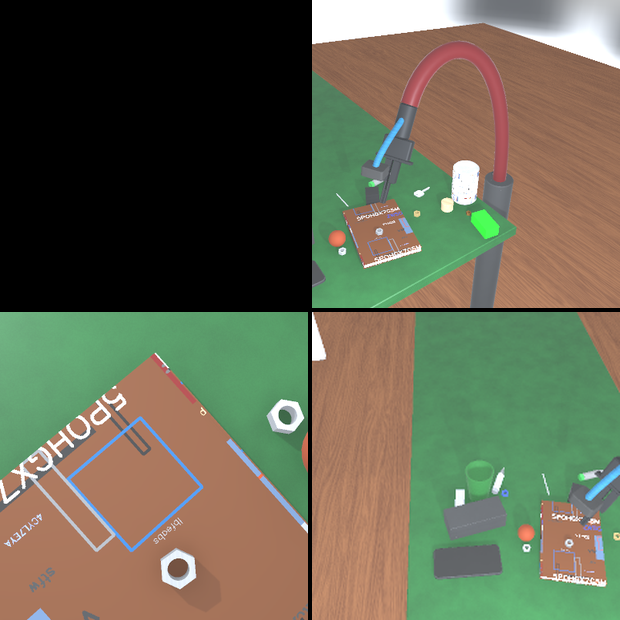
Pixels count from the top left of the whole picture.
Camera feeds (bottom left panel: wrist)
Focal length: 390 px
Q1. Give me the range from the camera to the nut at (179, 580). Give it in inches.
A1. Maybe 7.2in.

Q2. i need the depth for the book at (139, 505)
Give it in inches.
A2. Close to 7.7in.

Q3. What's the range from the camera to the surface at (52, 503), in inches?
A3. Approximately 7.7in.

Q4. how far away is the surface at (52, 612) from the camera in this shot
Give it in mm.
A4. Maybe 190mm.

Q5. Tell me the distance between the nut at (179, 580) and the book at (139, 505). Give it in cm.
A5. Looks like 4.1cm.

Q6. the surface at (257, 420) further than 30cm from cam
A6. No

